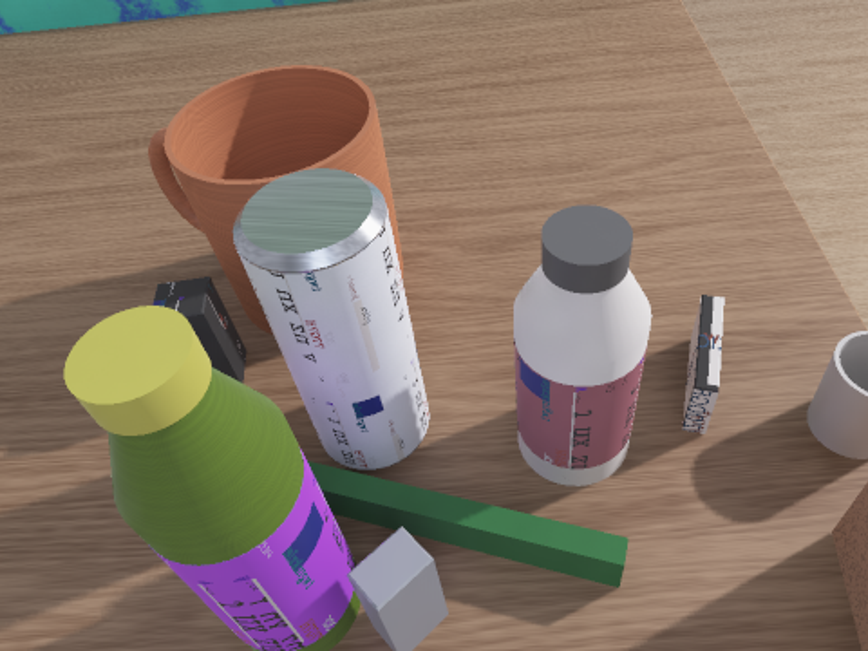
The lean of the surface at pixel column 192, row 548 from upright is 1°.
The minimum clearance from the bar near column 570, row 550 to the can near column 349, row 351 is 0.4 inches.
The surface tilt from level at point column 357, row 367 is 90°.
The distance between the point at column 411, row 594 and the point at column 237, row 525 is 3.0 inches.
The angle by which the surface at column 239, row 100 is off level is 90°.
